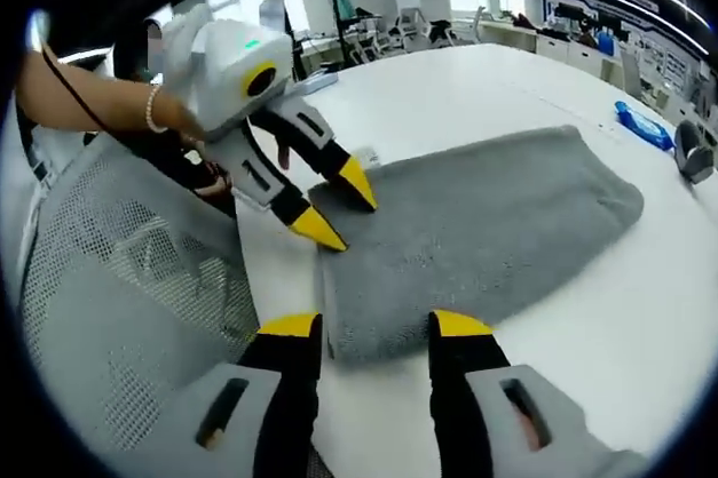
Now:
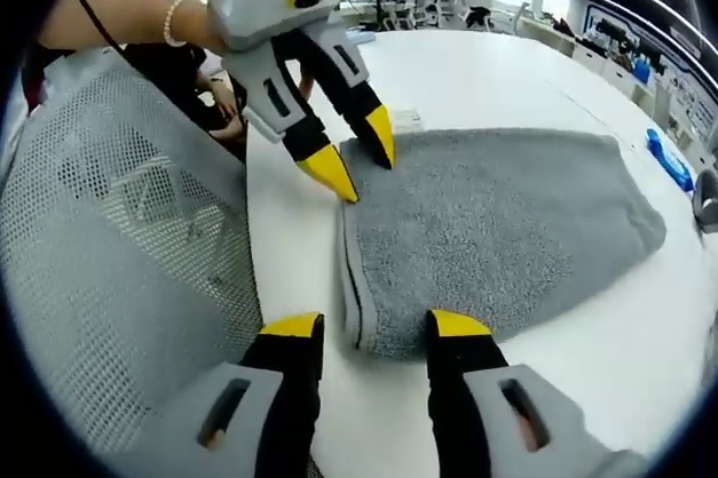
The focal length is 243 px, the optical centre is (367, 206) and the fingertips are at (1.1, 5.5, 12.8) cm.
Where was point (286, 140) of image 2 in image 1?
[273, 209]
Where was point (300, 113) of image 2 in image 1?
[279, 185]
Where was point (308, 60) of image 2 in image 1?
[277, 131]
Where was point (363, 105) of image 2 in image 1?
[335, 162]
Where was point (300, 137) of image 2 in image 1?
[284, 205]
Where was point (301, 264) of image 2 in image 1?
[297, 304]
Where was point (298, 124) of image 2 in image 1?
[279, 194]
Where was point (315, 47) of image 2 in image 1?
[280, 119]
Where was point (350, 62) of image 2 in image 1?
[314, 125]
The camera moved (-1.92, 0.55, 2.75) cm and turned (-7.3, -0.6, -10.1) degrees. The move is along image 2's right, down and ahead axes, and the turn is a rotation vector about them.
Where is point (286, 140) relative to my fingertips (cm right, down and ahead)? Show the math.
Same point in image 1: (273, 209)
Lens distortion: too large to triangulate
Depth ~ 14.2 cm
Right of the camera ~ -5.1 cm
Down from the camera ~ -4.1 cm
From the fingertips = (right, down, depth) - fingertips = (-5.1, -4.1, 14.2) - (1.1, 5.5, 12.8) = (-6.2, -9.6, 1.4) cm
Is that point where the fingertips would close? no
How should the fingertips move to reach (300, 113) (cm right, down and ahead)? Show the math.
Same point in image 1: (279, 185)
Lens distortion: too large to triangulate
Depth ~ 13.9 cm
Right of the camera ~ -4.2 cm
Down from the camera ~ -5.8 cm
From the fingertips = (right, down, depth) - fingertips = (-4.2, -5.8, 13.9) - (1.1, 5.5, 12.8) = (-5.3, -11.3, 1.1) cm
Is that point where the fingertips would close? no
